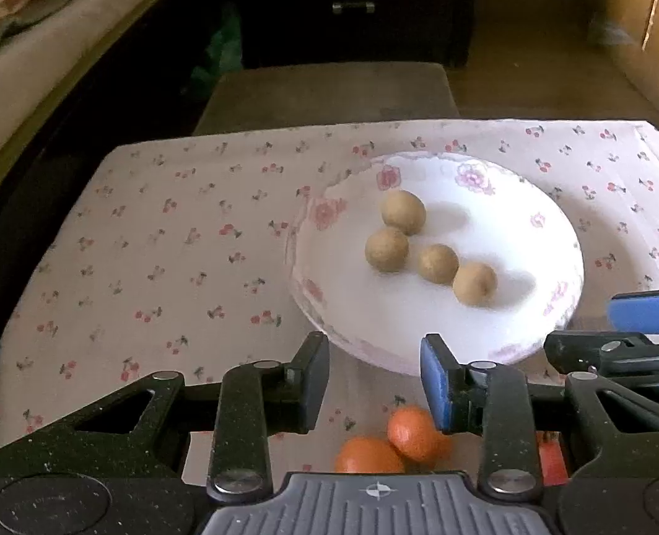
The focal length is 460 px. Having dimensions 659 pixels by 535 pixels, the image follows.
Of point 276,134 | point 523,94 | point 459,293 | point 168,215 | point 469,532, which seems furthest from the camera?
point 523,94

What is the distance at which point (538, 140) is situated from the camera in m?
0.38

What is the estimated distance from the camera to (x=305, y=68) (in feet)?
1.72

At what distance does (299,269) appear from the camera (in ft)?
0.89

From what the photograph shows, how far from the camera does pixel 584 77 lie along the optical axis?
0.98m

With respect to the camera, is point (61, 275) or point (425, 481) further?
point (61, 275)

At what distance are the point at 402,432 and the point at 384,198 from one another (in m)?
0.17

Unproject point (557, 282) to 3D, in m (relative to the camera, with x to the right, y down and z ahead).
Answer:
(0.138, 0.010, 0.257)

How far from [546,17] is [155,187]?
133.9 centimetres

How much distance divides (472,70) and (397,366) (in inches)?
39.02

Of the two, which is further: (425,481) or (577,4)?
(577,4)

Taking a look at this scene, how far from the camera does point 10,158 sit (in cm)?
32.0

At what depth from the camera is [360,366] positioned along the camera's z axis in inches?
10.26

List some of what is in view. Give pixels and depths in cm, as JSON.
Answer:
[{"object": "brown stool", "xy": [325, 94], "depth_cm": 48.0}, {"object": "cloth-covered low table", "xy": [163, 239], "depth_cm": 33.8}, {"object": "white floral plate", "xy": [540, 214], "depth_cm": 29.1}]

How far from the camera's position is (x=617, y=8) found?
3.030 feet

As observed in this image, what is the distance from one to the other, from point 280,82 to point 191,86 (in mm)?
325

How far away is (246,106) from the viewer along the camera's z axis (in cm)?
47.7

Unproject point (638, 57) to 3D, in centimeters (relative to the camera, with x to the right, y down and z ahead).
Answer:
(77.3, -52.6, 89.1)
